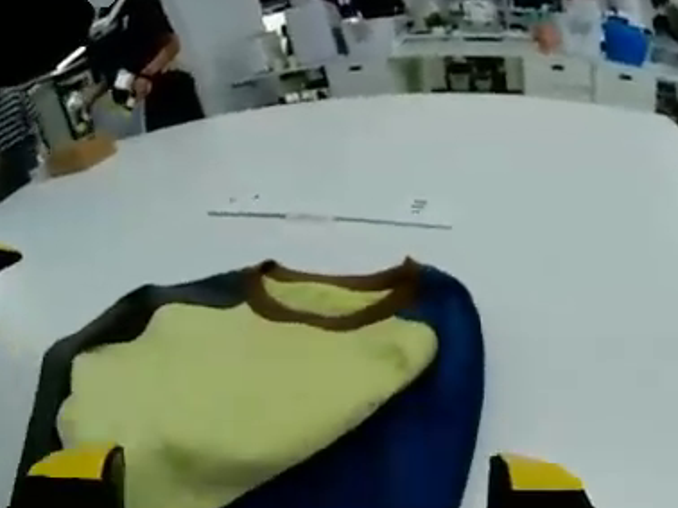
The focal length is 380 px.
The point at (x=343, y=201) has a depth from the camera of 16.3 in.
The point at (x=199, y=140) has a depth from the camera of 34.8 in.
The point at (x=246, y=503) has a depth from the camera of 5.6 in.
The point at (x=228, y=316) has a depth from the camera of 10.1 in.
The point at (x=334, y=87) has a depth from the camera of 86.4 in.
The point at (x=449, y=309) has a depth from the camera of 8.7 in.
